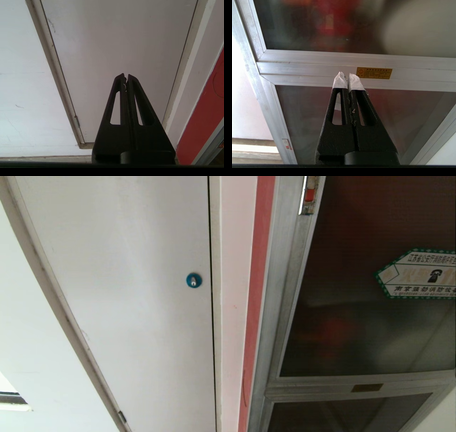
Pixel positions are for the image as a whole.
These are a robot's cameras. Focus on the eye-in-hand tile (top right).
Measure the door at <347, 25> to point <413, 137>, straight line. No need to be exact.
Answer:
It's about 513 mm.
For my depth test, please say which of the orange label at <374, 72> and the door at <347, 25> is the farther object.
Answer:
The orange label is more distant.
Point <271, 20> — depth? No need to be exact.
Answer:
Roughly 319 mm from the viewpoint.
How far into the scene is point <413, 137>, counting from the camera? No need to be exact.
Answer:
The depth is 612 mm.
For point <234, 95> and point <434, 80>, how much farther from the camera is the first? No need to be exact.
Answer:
By about 327 mm.
